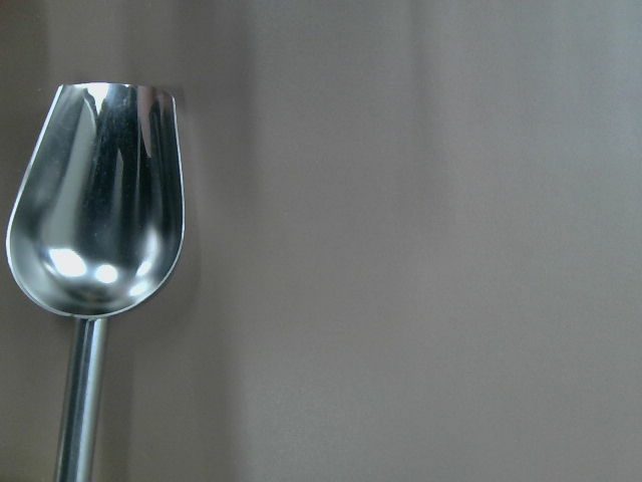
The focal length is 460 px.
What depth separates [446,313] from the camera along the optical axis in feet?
1.026

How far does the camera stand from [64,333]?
11.83 inches

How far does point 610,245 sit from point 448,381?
14.5 centimetres

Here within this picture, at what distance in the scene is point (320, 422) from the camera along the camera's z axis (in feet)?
1.015

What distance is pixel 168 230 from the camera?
0.276 meters

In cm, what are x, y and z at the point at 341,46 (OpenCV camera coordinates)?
(1.3, -12.7, 30.7)

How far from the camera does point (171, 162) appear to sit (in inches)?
11.22

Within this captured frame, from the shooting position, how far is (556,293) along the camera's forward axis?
0.316 m

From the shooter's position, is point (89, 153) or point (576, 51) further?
point (576, 51)

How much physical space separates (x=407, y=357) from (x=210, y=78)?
0.742ft

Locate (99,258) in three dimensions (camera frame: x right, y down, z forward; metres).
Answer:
(-0.127, 0.011, 0.266)

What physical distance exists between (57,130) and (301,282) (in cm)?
17.4

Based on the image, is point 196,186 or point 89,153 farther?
point 196,186

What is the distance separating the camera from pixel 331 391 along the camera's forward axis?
1.016 ft

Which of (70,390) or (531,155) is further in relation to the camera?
(531,155)

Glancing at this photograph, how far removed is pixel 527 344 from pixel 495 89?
17.4 centimetres

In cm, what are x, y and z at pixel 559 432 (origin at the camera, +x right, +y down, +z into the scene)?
(16.3, 13.2, 31.8)

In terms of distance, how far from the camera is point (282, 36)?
0.305 m

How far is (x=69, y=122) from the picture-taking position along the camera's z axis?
0.901 ft

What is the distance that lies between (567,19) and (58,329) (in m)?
0.397

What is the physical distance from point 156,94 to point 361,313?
19.2 centimetres
